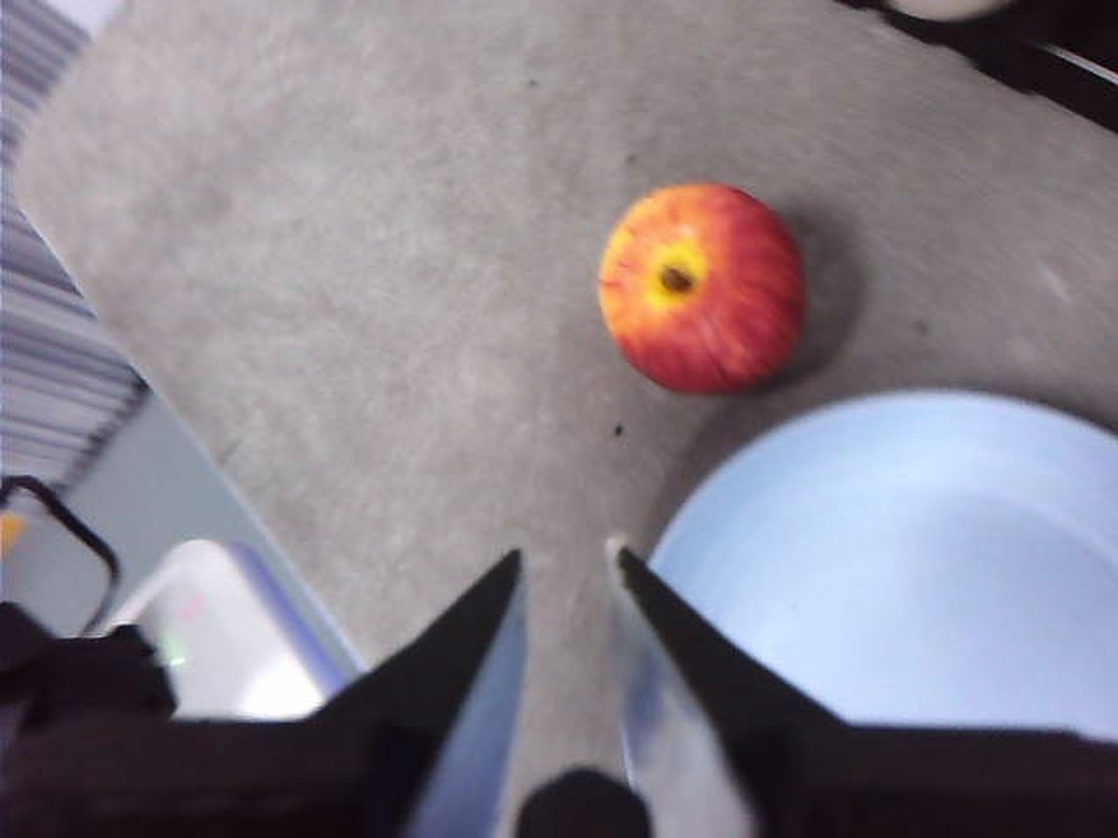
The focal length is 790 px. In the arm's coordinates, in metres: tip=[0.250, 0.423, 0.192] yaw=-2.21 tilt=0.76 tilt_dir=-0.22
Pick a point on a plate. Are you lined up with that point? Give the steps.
Plate: pixel (909, 559)
Spot straight below the gripper: (734, 622)
Offset right in the picture ≈ 0.059 m
Offset up in the picture ≈ 0.021 m
Picture right, in the arm's axes = (cos(yaw), sin(yaw)) = (cos(-2.21), sin(-2.21)) = (-0.597, -0.803)
Picture up, in the arm's axes = (-sin(yaw), cos(yaw)) = (0.803, -0.597)
Move = offset right × picture right + offset up × picture up = 0.059 × (-0.597, -0.803) + 0.021 × (0.803, -0.597) = (-0.018, -0.060) m
New position = tip + move = (0.250, 0.423) + (-0.018, -0.060) = (0.232, 0.363) m
Distance to move = √((-0.018)² + (-0.060)²) = 0.063 m
Lined up (within 0.02 m)? 0.063 ≥ 0.02, so no
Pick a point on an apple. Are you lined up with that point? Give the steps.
Apple: pixel (704, 288)
Spot straight below the gripper: (734, 622)
Offset right in the picture ≈ 0.004 m
Offset up in the picture ≈ 0.103 m
Picture right, in the arm's axes = (cos(yaw), sin(yaw)) = (cos(-2.21), sin(-2.21)) = (-0.597, -0.803)
Picture up, in the arm's axes = (-sin(yaw), cos(yaw)) = (0.803, -0.597)
Move = offset right × picture right + offset up × picture up = 0.004 × (-0.597, -0.803) + 0.103 × (0.803, -0.597) = (0.080, -0.065) m
New position = tip + move = (0.250, 0.423) + (0.080, -0.065) = (0.330, 0.358) m
Distance to move = √(0.080² + (-0.065)²) = 0.103 m
Lined up (within 0.02 m)? 0.103 ≥ 0.02, so no
